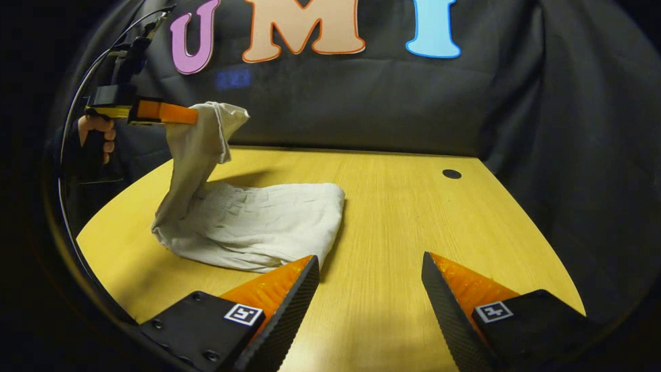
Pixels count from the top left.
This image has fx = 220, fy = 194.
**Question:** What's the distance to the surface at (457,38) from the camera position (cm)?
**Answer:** 38.4 centimeters

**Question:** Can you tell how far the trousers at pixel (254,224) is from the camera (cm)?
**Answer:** 35.6 centimeters

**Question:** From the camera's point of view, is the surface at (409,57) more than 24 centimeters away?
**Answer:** yes

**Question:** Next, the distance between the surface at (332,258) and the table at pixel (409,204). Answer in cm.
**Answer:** 21.0 centimeters

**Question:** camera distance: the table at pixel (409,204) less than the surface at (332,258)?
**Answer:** no

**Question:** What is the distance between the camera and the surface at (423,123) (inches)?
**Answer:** 22.5 inches

